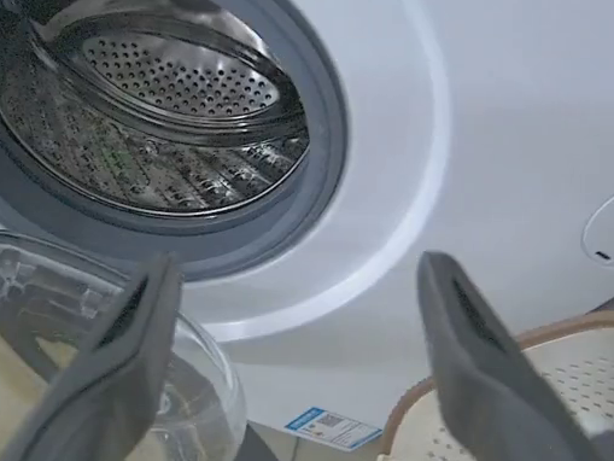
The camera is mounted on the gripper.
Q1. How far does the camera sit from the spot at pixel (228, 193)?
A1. 57.3 cm, roughly.

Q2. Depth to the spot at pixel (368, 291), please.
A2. 57.2 cm from the camera.

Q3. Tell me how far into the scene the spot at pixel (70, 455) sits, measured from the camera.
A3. The spot at pixel (70, 455) sits about 7.0 cm away.

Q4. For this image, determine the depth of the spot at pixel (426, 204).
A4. I'd say 49.5 cm.

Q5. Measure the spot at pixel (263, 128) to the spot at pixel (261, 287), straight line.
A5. roughly 17.2 cm

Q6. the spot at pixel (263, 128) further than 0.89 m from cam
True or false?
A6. False

